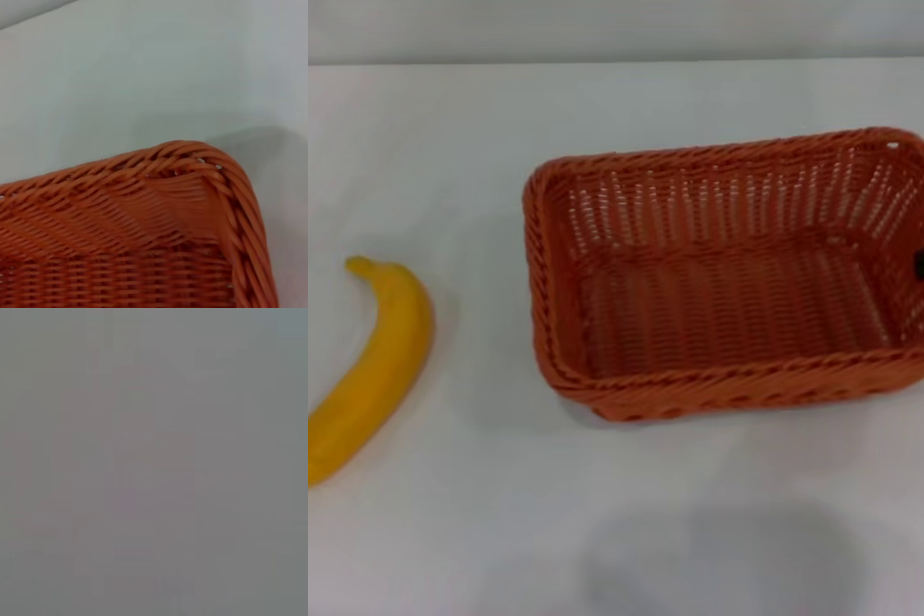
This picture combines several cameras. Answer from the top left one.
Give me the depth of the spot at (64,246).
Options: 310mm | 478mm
310mm
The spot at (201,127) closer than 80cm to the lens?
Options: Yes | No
Yes
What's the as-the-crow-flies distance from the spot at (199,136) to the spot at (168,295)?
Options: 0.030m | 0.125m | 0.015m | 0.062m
0.125m
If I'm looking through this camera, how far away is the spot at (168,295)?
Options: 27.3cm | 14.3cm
27.3cm
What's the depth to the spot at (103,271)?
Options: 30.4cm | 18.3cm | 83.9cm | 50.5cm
30.4cm
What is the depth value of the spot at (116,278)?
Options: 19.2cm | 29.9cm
29.9cm
